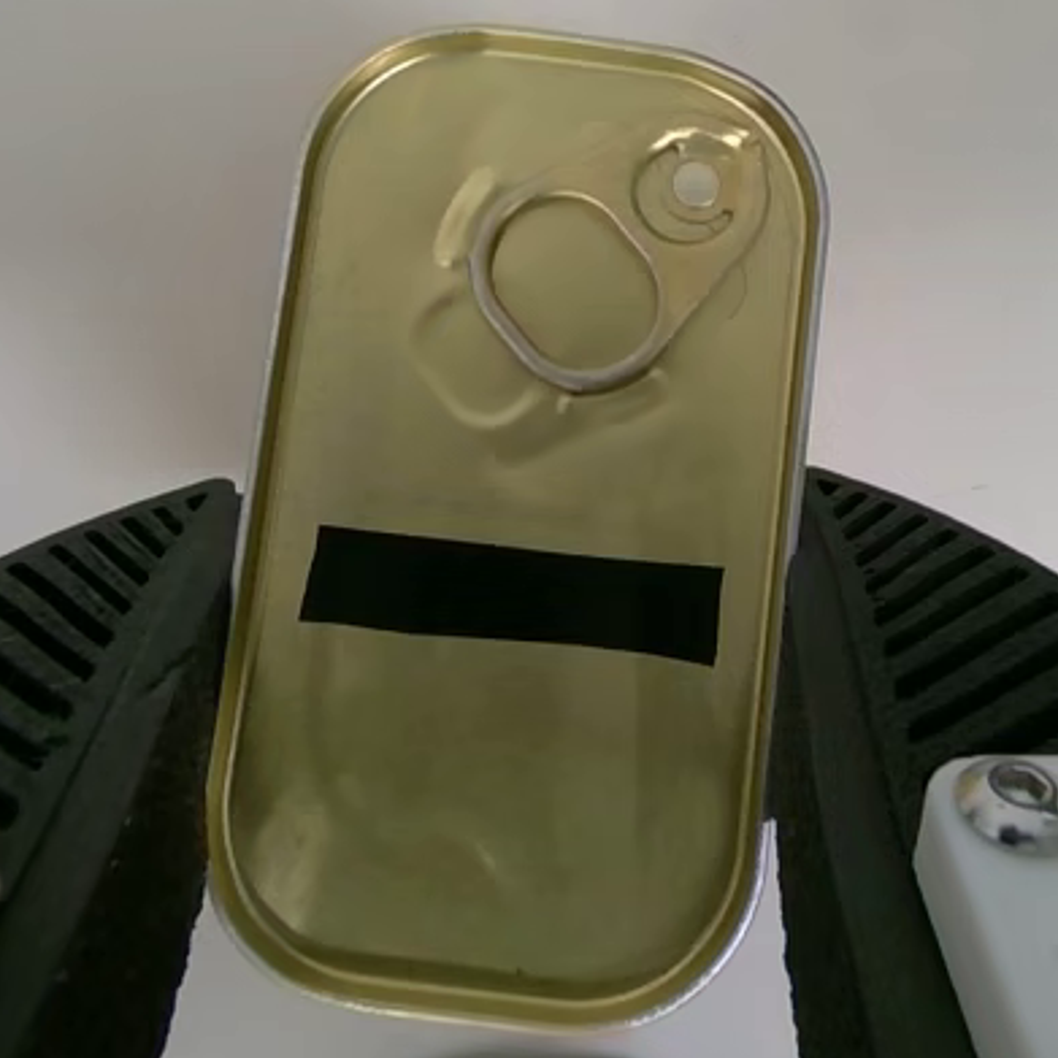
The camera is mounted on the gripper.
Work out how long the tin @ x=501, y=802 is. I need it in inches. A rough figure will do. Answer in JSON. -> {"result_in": 4}
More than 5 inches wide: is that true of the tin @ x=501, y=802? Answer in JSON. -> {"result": false}
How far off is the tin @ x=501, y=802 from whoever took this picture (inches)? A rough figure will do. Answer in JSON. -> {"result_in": 4}
